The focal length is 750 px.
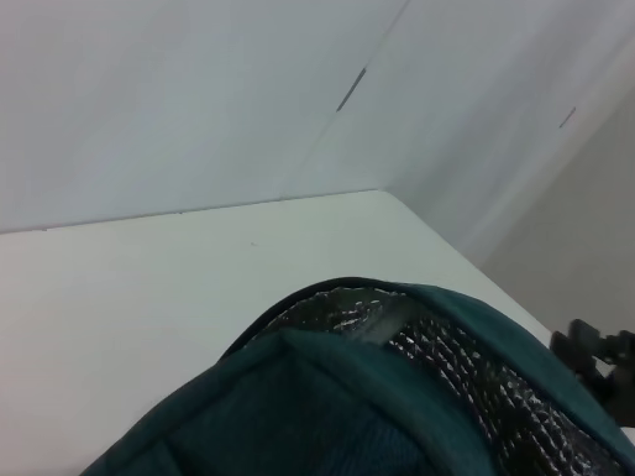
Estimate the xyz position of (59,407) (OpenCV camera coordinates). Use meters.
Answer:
(-0.132, 0.087, 0.382)

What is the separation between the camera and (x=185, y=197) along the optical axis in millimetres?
587

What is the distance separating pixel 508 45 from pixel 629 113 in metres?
0.916

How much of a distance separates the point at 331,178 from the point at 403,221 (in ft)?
0.435

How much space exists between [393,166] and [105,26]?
519 millimetres

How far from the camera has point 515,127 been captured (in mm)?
1147

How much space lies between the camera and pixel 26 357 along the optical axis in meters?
0.395

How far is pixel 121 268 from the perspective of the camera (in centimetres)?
50.3

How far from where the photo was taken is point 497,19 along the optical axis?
78.7 cm

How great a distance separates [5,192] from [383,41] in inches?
13.54

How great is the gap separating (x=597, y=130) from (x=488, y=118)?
2.552ft

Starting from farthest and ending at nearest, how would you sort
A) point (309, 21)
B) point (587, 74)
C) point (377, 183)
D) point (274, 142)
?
point (587, 74) → point (377, 183) → point (274, 142) → point (309, 21)

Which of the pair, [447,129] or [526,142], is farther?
[526,142]

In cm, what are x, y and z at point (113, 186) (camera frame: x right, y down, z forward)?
(-13.8, -3.5, 50.7)

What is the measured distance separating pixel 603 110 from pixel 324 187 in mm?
974

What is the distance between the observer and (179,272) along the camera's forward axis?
538mm

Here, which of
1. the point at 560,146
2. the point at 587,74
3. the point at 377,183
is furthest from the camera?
the point at 560,146

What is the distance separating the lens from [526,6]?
82.2cm

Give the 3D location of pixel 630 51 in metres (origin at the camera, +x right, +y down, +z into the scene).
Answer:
(0.537, -0.321, 1.334)

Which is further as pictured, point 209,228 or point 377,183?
point 377,183

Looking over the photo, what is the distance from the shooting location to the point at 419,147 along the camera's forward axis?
896mm

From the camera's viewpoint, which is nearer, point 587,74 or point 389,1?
point 389,1

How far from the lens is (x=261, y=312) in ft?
1.831
